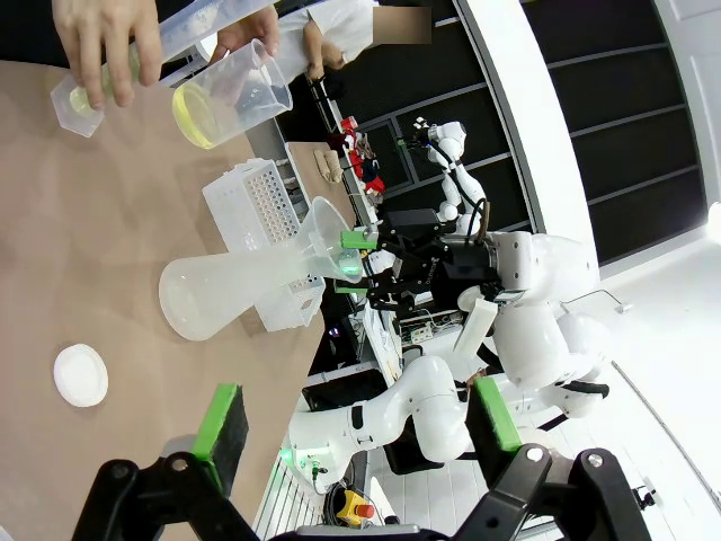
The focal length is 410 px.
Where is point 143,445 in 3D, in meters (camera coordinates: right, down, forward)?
(-0.203, 0.159, 0.327)

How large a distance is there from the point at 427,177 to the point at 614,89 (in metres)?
2.474

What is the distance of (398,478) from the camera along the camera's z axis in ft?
10.032

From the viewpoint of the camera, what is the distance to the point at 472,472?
281.8cm

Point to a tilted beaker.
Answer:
(242, 83)

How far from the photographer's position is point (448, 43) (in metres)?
3.798

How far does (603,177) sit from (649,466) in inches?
126.47

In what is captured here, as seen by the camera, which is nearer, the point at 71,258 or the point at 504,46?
the point at 71,258

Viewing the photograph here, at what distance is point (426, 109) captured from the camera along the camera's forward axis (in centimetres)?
406.5

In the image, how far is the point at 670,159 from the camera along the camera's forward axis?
3.775 metres

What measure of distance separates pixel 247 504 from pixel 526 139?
4304 mm

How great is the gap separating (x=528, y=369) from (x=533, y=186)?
159.61 inches

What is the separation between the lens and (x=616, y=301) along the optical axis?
379.5cm

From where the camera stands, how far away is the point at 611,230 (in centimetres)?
414.0

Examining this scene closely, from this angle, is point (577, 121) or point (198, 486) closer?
point (198, 486)

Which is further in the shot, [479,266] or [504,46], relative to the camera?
[504,46]

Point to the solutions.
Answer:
(203, 116)

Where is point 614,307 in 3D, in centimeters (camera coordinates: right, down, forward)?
(273.6, 31.1, 375.6)

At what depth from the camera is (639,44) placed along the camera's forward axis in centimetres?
339.0
